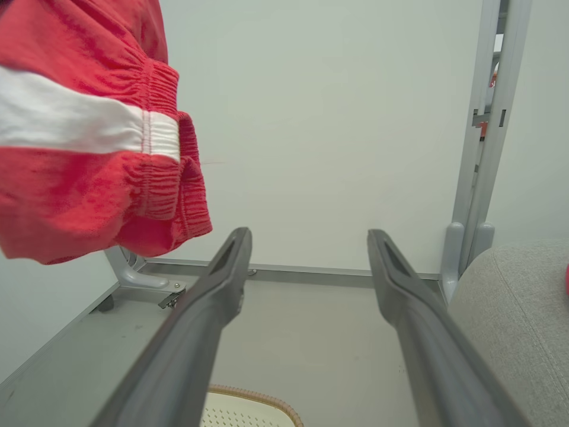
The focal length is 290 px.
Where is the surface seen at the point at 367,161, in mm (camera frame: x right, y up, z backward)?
(191, 119, -653)

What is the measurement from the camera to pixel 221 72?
65.0 cm

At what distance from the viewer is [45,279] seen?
0.658 meters

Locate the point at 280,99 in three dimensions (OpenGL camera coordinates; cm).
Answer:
(-0.7, 25.3, -64.3)

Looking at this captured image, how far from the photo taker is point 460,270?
692 millimetres

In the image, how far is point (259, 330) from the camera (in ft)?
2.391

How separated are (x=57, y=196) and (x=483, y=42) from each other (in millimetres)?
680

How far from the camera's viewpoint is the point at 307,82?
24.21 inches

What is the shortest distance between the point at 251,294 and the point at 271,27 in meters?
0.674

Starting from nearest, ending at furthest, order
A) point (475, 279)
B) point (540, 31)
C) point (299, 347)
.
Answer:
point (475, 279) → point (540, 31) → point (299, 347)

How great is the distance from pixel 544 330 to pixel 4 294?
2.877 ft

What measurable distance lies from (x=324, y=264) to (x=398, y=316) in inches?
28.90

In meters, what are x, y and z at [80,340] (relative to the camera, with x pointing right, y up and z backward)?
(-0.532, -0.331, -0.769)

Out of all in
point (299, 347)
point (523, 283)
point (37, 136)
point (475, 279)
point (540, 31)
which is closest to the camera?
point (37, 136)

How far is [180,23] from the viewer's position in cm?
62.6

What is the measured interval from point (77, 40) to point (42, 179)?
0.200ft

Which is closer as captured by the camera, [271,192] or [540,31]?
[540,31]

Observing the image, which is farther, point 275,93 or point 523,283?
point 275,93

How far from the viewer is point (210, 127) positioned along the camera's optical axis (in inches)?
28.05

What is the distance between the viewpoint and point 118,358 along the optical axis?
2.314 feet

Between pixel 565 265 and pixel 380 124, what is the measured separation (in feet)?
1.332

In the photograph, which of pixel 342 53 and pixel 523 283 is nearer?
pixel 523 283

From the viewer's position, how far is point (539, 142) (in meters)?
0.544
